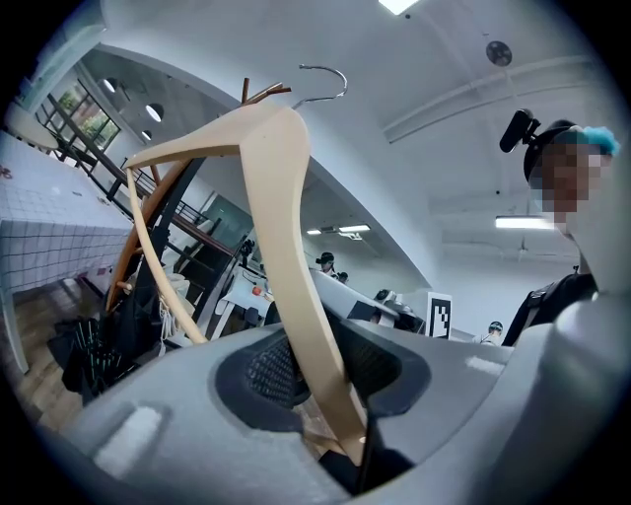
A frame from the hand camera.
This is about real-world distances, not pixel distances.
Measure the straight-line distance from the point at 418,179 to the point at 344,217.

2.73 m

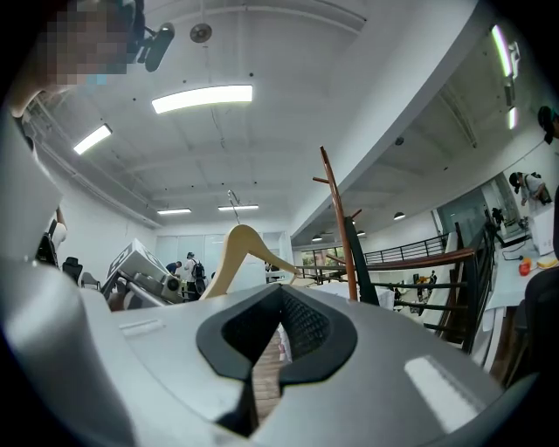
Measure the straight-line distance from the coat rack at 342,226 to the point at 183,151.

3.77 m

